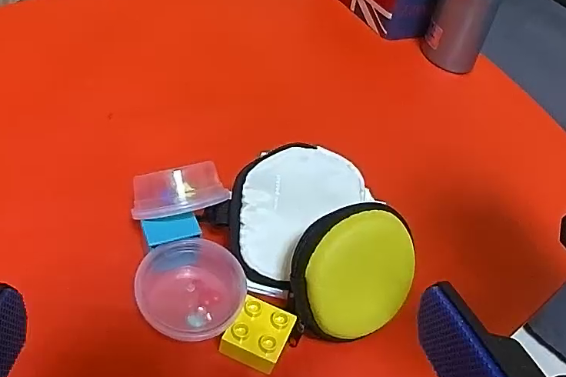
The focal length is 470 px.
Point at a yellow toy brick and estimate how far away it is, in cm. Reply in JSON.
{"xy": [258, 335], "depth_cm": 23.6}
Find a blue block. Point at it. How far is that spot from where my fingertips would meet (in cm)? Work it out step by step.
Where the fingertips would meet: pixel (221, 281), depth ≈ 13.1 cm
Blue block: pixel (170, 232), depth ≈ 26.4 cm
Forward = object depth − fingertip depth = 26.4 − 13.1 = 13.3 cm
Right of the fingertips ≈ -2.9 cm
Down from the fingertips ≈ 0.7 cm
Total distance = √(forward² + right² + down²) = √(13.3² + (-2.9)² + 0.7²) = 13.6 cm
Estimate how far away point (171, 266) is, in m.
0.26
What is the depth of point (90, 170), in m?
0.33
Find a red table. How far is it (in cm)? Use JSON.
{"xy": [2, 131], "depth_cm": 35.0}
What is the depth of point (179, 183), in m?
0.27
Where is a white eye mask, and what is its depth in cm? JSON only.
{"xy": [293, 208], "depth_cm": 27.2}
